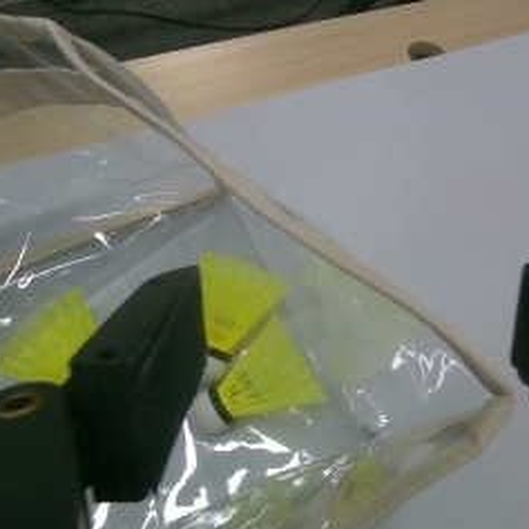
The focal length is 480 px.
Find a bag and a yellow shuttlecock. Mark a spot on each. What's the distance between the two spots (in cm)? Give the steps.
Bag: pixel (34, 190), depth ~ 35.4 cm
Yellow shuttlecock: pixel (271, 385), depth ~ 32.2 cm
Difference in the image plane ~ 22.3 cm
Depth difference = 35.4 - 32.2 = 3.2 cm
Total distance = sqrt(difference in the image plane**2 + depth difference**2) = sqrt(22.3**2 + 3.2**2) = 22.5 cm
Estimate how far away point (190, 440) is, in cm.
30.6
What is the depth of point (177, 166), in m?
0.387
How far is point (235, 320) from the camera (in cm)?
31.8
